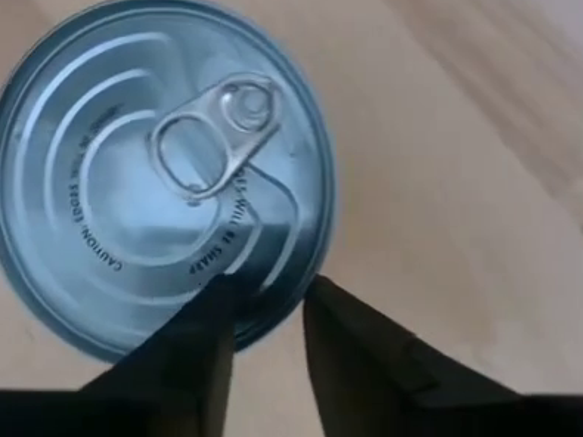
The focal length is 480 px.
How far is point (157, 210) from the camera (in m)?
0.11
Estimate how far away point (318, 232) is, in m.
0.10
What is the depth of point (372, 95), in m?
0.16
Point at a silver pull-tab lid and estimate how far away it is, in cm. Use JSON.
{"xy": [235, 107], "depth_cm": 10.5}
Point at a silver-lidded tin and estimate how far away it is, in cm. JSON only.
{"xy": [160, 179], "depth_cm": 11.0}
